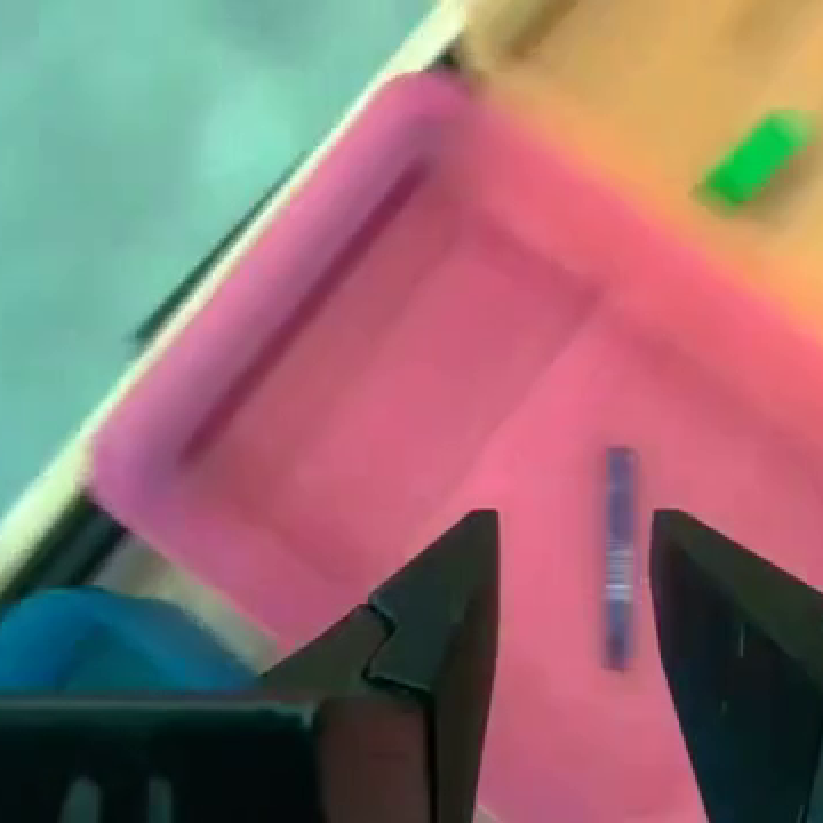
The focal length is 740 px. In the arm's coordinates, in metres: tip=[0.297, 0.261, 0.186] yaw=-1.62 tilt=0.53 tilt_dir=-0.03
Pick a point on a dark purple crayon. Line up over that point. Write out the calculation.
Dark purple crayon: at (618, 581)
Where the gripper would land: (552, 551)
Offset right in the picture ≈ 0.027 m
Offset up in the picture ≈ -0.012 m
Picture right, in the arm's axes = (cos(yaw), sin(yaw)) = (cos(-1.62), sin(-1.62)) = (-0.049, -0.999)
Picture up, in the arm's axes = (-sin(yaw), cos(yaw)) = (0.999, -0.049)
Move = offset right × picture right + offset up × picture up = 0.027 × (-0.049, -0.999) + (-0.012) × (0.999, -0.049) = (-0.013, -0.026) m
Target = tip + move = (0.297, 0.261) + (-0.013, -0.026) = (0.284, 0.235) m
Length of the move = √((-0.013)² + (-0.026)²) = 0.029 m
Lined up to begin with (within 0.02 m)? 0.029 ≥ 0.02, so no
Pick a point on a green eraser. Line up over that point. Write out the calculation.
Green eraser: at (755, 161)
Where the gripper would land: (552, 551)
Offset right in the picture ≈ 0.087 m
Offset up in the picture ≈ 0.161 m
Picture right, in the arm's axes = (cos(yaw), sin(yaw)) = (cos(-1.62), sin(-1.62)) = (-0.049, -0.999)
Picture up, in the arm's axes = (-sin(yaw), cos(yaw)) = (0.999, -0.049)
Move = offset right × picture right + offset up × picture up = 0.087 × (-0.049, -0.999) + 0.161 × (0.999, -0.049) = (0.157, -0.095) m
Target = tip + move = (0.297, 0.261) + (0.157, -0.095) = (0.454, 0.166) m
Length of the move = √(0.157² + (-0.095)²) = 0.184 m
Lined up to begin with (within 0.02 m)? 0.184 ≥ 0.02, so no
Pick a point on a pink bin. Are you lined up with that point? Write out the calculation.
Pink bin: at (241, 389)
Where the gripper would land: (552, 551)
Offset right in the picture ≈ -0.127 m
Offset up in the picture ≈ 0.066 m
Picture right, in the arm's axes = (cos(yaw), sin(yaw)) = (cos(-1.62), sin(-1.62)) = (-0.049, -0.999)
Picture up, in the arm's axes = (-sin(yaw), cos(yaw)) = (0.999, -0.049)
Move = offset right × picture right + offset up × picture up = -0.127 × (-0.049, -0.999) + 0.066 × (0.999, -0.049) = (0.072, 0.124) m
Target = tip + move = (0.297, 0.261) + (0.072, 0.124) = (0.369, 0.385) m
Length of the move = √(0.072² + 0.124²) = 0.143 m
Lined up (within 0.02 m)? 0.143 ≥ 0.02, so no
